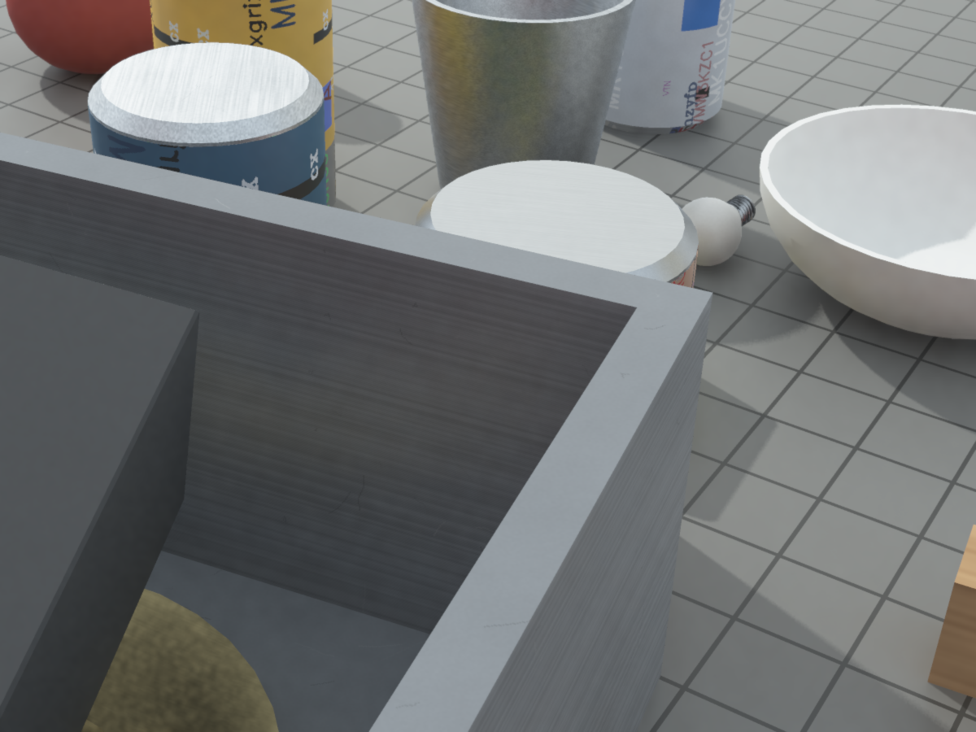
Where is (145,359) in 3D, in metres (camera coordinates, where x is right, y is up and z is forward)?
(-0.073, 0.001, 0.320)

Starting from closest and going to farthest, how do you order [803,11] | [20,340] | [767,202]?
[20,340] → [767,202] → [803,11]

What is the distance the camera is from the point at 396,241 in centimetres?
35.6

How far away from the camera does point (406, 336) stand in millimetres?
364

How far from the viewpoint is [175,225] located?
0.37 meters

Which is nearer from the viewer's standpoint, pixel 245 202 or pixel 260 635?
pixel 245 202

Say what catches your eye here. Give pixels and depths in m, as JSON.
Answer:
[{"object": "bulb", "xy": [719, 226], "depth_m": 0.580}]

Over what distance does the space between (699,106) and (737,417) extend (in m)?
0.23

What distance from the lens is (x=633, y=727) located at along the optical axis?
1.262 ft

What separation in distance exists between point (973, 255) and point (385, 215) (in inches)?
9.38

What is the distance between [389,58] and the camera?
2.517 feet

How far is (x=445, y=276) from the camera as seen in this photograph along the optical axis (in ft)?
1.15

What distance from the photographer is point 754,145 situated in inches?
27.33

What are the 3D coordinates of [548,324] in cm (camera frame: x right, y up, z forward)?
(1.4, 0.9, 34.6)

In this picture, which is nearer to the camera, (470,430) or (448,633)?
(448,633)

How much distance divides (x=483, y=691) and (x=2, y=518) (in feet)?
0.35

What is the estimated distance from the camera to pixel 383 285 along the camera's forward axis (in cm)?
35.9

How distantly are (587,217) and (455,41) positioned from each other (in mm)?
210
